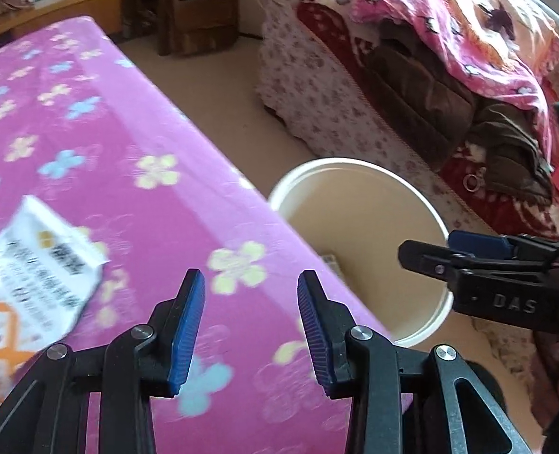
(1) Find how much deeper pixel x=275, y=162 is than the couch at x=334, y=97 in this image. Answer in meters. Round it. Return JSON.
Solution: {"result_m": 0.18}
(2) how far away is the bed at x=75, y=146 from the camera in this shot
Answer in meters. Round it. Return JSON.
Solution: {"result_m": 0.22}
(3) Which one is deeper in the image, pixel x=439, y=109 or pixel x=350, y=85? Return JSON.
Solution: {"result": "pixel x=350, y=85"}
